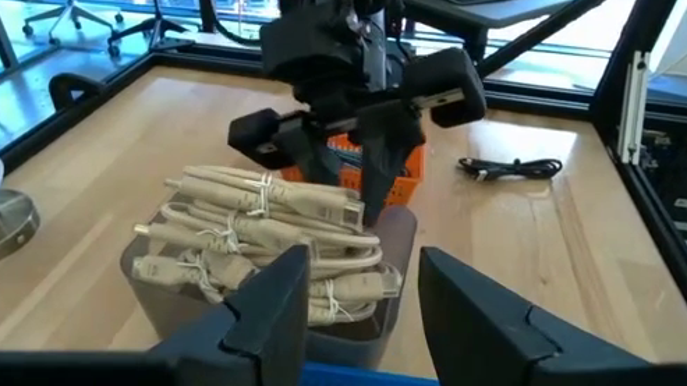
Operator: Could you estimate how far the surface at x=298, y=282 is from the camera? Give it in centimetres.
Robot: About 8.5 centimetres
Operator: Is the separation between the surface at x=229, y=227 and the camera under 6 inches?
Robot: No
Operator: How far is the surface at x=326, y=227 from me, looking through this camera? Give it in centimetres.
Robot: About 29.2 centimetres
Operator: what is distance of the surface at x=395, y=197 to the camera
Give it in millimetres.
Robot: About 462 millimetres
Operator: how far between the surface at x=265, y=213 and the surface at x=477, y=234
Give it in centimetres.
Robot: About 26.7 centimetres
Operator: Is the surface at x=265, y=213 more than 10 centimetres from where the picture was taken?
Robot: Yes
